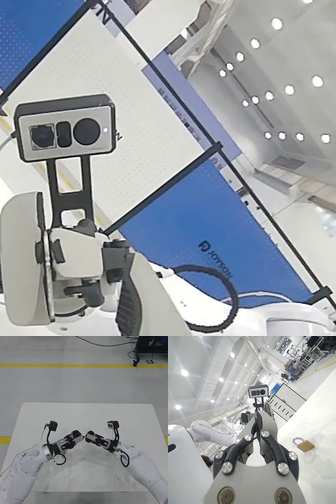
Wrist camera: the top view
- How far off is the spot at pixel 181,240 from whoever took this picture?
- 323.4 centimeters
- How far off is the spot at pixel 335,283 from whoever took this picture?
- 598.5 centimeters
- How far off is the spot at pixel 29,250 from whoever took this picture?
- 14.5 centimeters
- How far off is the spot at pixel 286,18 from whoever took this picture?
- 617.8 centimeters
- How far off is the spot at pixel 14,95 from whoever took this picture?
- 306.0 centimeters
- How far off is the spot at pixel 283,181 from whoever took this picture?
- 688.2 centimeters
